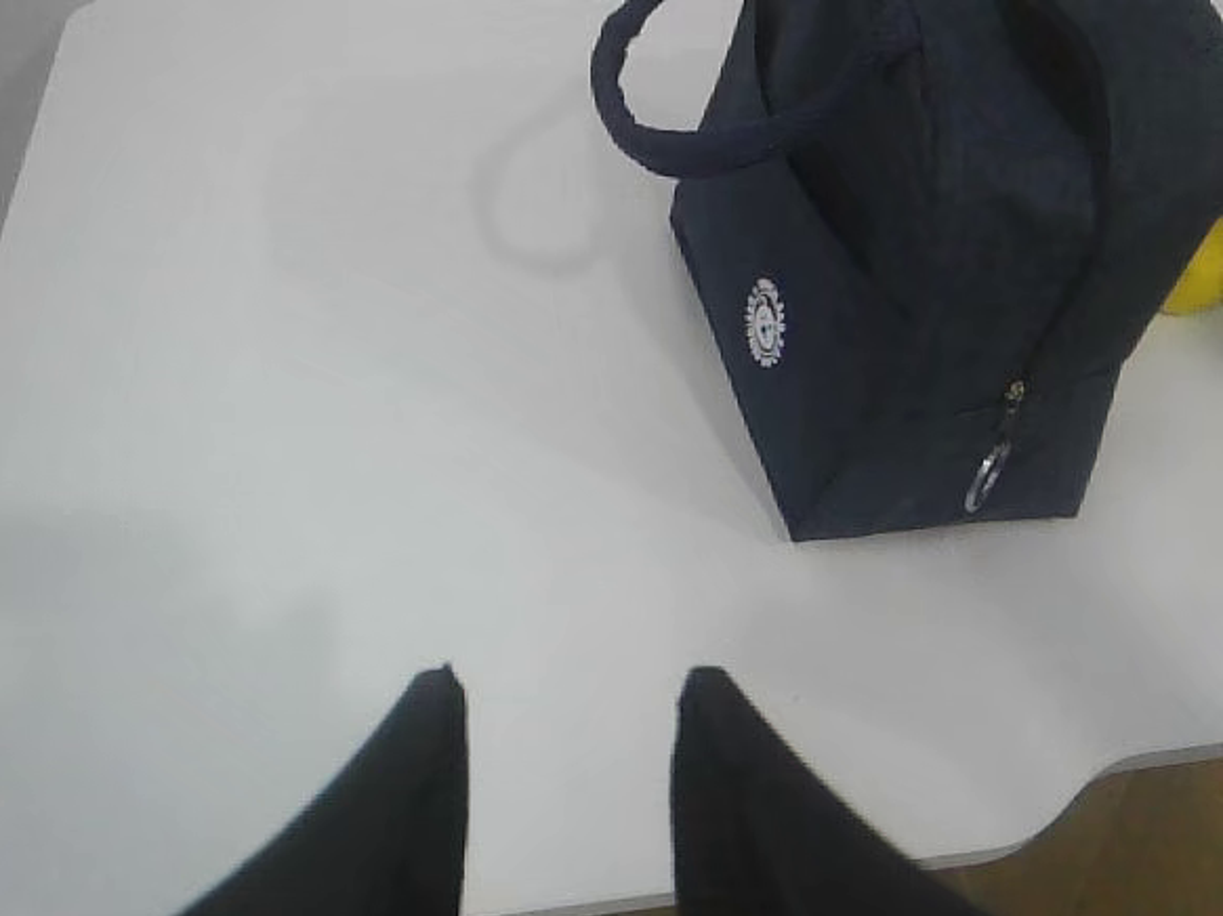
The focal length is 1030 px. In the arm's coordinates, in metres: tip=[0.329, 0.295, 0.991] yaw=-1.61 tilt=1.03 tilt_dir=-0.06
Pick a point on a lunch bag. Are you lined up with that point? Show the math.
Lunch bag: at (929, 255)
Spot straight below the gripper: below the picture
Error right in the picture ≈ 0.118 m
Error up in the picture ≈ 0.204 m
Picture right, in the arm's axes = (cos(yaw), sin(yaw)) = (cos(-1.61), sin(-1.61)) = (-0.039, -0.999)
Picture up, in the arm's axes = (-sin(yaw), cos(yaw)) = (0.999, -0.039)
Move = error right * picture right + error up * picture up = 0.118 * (-0.039, -0.999) + 0.204 * (0.999, -0.039) = (0.199, -0.126) m
Target = tip + move = (0.329, 0.295) + (0.199, -0.126) = (0.528, 0.169) m
Length of the move = sqrt(0.199^2 + (-0.126)^2) = 0.236 m
Lined up (within 0.02 m)? 0.236 >= 0.02, so no
